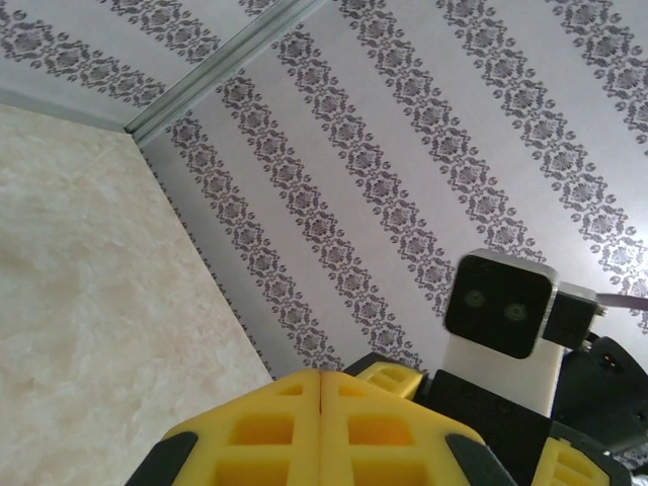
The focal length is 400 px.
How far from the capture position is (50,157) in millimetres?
527

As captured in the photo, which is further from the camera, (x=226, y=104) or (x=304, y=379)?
(x=226, y=104)

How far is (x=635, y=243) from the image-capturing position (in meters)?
0.627

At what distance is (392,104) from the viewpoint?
27.22 inches

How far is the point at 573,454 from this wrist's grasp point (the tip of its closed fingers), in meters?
0.110

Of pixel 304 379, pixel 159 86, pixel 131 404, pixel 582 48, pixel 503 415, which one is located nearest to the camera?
pixel 304 379

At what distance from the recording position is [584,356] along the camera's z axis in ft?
0.770

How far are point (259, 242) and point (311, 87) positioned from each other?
0.302 metres

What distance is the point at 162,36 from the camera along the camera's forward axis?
2.041 ft

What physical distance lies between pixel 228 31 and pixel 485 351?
2.309ft

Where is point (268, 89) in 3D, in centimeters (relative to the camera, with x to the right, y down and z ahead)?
(-9.0, -29.2, 74.0)

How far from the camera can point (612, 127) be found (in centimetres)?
61.9

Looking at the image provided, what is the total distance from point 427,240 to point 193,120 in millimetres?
503

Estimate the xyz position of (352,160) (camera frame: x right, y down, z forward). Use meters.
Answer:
(0.064, -0.154, 0.717)

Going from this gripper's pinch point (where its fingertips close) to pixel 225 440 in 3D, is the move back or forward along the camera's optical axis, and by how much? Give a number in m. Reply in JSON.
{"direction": "back", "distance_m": 0.031}

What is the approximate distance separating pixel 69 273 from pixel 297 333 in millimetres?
422

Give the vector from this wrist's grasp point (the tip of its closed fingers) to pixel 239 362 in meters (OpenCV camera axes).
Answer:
(-0.129, 0.158, 0.561)

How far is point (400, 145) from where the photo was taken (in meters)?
0.695

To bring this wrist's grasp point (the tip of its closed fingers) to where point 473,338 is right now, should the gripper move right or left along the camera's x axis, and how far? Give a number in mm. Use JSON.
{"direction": "right", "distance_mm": 71}

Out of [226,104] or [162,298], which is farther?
[226,104]

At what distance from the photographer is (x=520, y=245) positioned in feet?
2.186

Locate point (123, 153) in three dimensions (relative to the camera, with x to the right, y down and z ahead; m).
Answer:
(-0.338, -0.162, 0.688)

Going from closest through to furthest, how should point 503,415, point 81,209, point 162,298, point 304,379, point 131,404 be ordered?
point 304,379
point 503,415
point 131,404
point 81,209
point 162,298

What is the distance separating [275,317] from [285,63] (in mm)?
477

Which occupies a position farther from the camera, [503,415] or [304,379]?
[503,415]

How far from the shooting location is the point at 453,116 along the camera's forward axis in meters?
0.671
